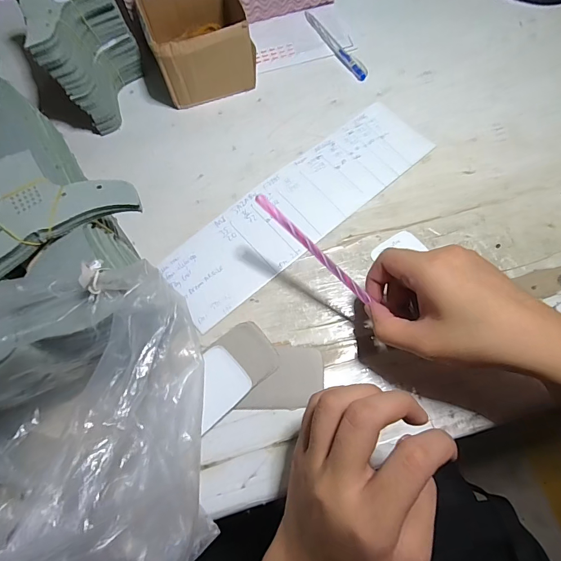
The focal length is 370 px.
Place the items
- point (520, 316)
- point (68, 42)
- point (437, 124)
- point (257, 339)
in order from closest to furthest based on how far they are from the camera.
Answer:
point (520, 316) < point (257, 339) < point (68, 42) < point (437, 124)

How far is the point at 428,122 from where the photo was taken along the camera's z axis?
16.65 inches

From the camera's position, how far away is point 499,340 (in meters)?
0.230

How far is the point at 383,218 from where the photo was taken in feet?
1.247

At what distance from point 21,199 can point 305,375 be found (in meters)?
0.257

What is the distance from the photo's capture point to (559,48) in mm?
460

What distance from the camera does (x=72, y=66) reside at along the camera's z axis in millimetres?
382

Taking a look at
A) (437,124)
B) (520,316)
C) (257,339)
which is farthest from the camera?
(437,124)

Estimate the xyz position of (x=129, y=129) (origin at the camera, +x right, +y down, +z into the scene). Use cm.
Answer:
(-17.8, -17.8, 44.7)

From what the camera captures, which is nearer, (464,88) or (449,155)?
(449,155)

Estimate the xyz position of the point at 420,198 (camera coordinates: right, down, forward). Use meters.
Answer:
(0.149, -0.086, 0.387)

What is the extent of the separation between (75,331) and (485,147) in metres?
0.440

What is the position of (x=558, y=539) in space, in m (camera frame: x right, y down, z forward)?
(0.730, 0.680, 0.924)

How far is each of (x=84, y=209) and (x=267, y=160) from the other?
21.3 centimetres

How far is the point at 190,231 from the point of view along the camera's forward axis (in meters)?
0.387

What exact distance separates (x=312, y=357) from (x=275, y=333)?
43 millimetres

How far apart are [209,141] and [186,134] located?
31 mm

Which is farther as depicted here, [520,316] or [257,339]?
[257,339]

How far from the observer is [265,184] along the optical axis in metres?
0.398

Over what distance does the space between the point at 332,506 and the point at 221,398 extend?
0.151 metres

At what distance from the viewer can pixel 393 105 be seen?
16.97 inches

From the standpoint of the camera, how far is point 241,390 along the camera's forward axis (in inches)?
12.55

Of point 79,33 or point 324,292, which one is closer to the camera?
point 324,292
